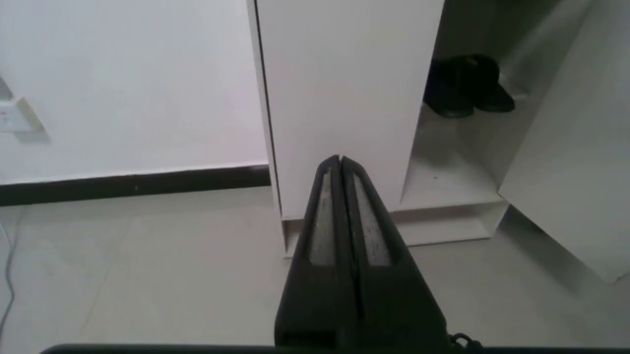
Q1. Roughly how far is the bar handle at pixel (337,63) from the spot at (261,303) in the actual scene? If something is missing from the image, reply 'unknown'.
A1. unknown

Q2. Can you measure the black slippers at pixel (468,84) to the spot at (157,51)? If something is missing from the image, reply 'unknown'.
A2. 0.529 metres.

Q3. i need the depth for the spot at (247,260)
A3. 0.639 metres.

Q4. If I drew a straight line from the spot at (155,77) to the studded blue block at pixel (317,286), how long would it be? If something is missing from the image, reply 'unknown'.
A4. unknown

